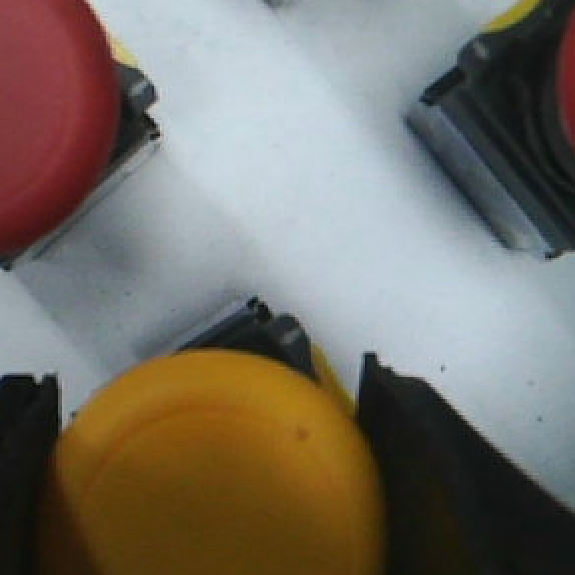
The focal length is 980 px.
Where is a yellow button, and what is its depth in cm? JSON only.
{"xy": [214, 510], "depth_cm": 10.3}
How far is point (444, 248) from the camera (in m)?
0.19
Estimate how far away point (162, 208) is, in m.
0.18
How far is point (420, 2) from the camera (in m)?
0.19
